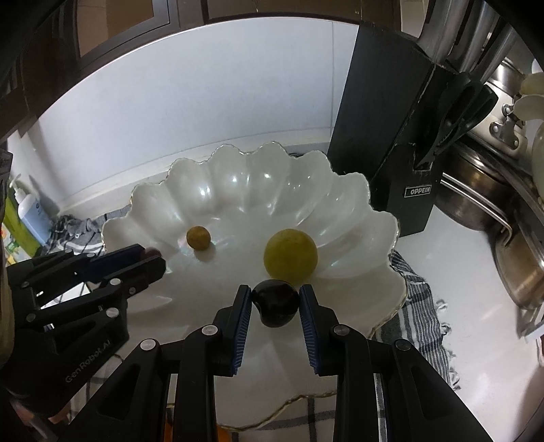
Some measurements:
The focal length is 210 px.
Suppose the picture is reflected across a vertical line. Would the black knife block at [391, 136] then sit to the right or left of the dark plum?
left
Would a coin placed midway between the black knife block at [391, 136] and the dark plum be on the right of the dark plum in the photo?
yes
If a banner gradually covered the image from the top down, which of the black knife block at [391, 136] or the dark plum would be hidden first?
the black knife block
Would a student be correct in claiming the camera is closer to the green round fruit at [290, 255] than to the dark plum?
no
